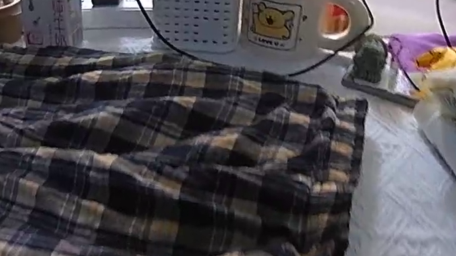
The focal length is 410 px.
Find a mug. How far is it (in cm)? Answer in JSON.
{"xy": [288, 15], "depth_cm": 41.0}
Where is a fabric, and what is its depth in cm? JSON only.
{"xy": [2, 184], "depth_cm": 22.1}
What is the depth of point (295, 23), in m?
0.42
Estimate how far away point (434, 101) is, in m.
0.34
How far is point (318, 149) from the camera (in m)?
0.28
